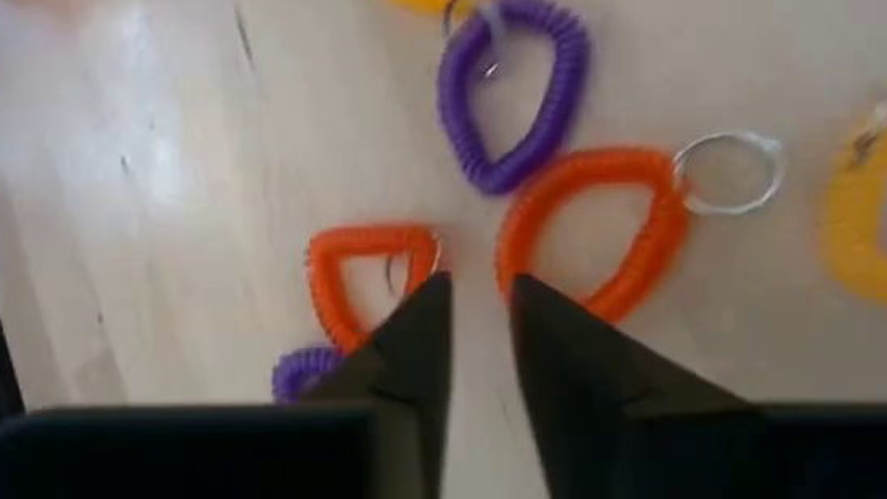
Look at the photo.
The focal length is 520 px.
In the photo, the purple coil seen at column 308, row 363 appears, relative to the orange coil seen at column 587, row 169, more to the left.
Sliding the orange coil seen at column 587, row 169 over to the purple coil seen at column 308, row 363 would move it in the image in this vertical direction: down.
